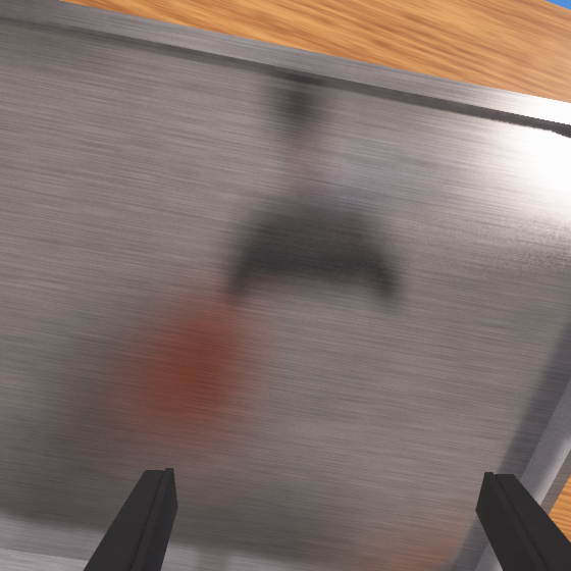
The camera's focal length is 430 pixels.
which direction should the robot hand go, and how much, to face the tray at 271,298 straight on
(Unit: cm) 1.5 cm left; 2.2 cm up
Quick check: point 243,514 or point 230,455, which is closer to the claw? Point 230,455
Measure how far point 487,29 is from the gripper's fingertips. (Unit: cm) 12.8 cm
What forward distance along the gripper's axis separates the fingertips from the tray, in cm? 6.0 cm
